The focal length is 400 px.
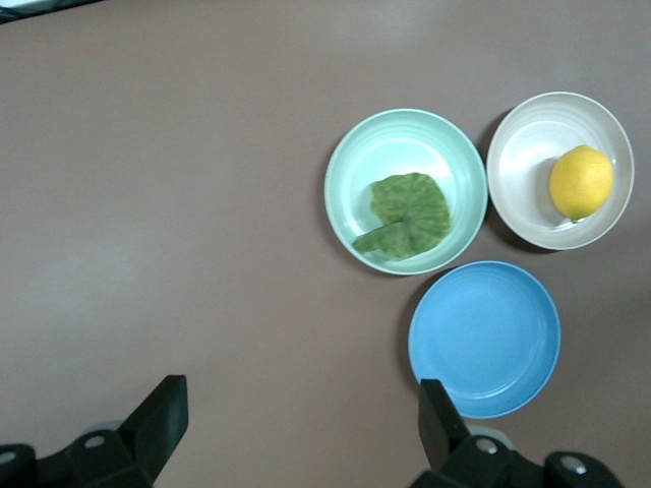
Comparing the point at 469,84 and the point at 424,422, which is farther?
the point at 469,84

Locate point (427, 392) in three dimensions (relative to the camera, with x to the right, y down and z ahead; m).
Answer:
(0.034, 0.050, 0.136)

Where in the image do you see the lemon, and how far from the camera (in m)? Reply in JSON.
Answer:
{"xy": [581, 180], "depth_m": 0.468}

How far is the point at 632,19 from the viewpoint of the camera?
526 millimetres

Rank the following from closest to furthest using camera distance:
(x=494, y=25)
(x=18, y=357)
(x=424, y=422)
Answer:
(x=424, y=422), (x=18, y=357), (x=494, y=25)

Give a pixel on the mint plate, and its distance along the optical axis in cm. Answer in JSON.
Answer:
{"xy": [355, 164], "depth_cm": 48.6}

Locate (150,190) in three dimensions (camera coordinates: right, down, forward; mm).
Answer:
(-213, -69, 468)

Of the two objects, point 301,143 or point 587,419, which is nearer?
point 301,143

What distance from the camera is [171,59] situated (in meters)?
0.468

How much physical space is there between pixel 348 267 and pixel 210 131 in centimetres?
23.7

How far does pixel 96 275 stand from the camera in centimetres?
46.3

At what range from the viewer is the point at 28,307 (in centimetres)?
45.6

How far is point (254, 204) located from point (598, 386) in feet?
1.713

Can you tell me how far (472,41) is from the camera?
505mm

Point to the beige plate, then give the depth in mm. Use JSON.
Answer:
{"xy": [529, 143], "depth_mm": 511}

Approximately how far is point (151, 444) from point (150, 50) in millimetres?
481

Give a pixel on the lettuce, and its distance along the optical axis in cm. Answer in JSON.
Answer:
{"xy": [409, 214], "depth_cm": 49.2}

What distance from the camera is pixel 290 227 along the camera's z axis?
1.599 feet

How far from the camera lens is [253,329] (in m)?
0.485

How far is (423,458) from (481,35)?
0.554 meters

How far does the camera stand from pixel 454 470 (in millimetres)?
95
